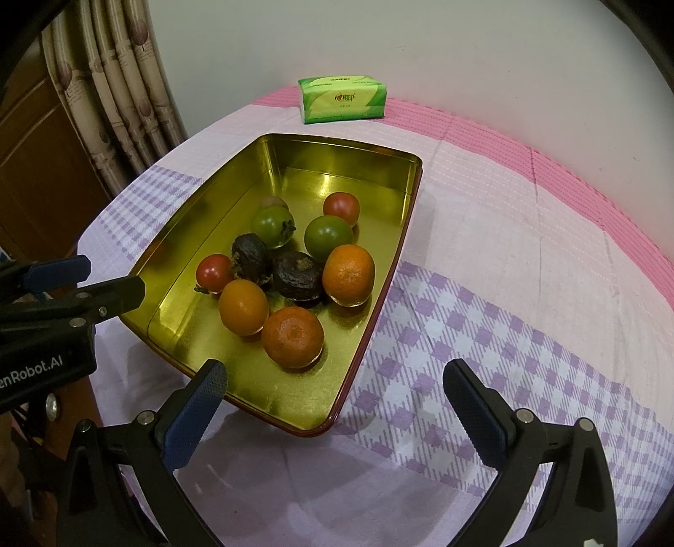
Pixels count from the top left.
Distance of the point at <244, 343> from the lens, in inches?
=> I'd estimate 6.7 in.
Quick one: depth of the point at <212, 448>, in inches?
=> Close to 5.2 in.
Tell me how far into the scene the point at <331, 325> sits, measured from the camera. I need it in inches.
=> The camera is 7.0 in from the point at <331, 325>.
